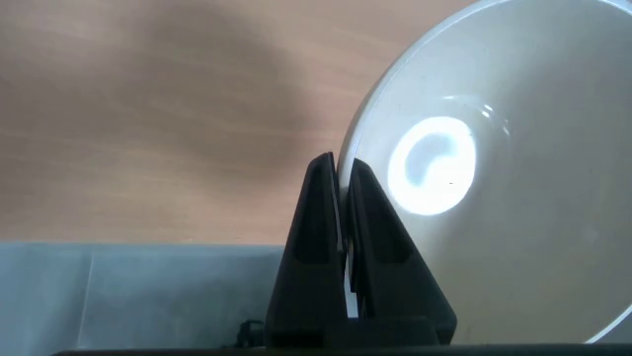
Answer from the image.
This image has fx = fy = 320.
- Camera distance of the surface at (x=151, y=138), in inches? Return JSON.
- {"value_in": 7.8}
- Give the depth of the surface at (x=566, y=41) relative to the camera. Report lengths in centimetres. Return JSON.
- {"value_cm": 12.6}
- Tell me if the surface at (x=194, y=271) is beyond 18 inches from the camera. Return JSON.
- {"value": true}
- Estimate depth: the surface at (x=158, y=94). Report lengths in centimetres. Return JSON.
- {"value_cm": 20.9}
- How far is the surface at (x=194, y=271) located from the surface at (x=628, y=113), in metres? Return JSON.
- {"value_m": 0.956}
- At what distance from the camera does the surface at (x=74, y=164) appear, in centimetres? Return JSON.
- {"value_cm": 17.7}
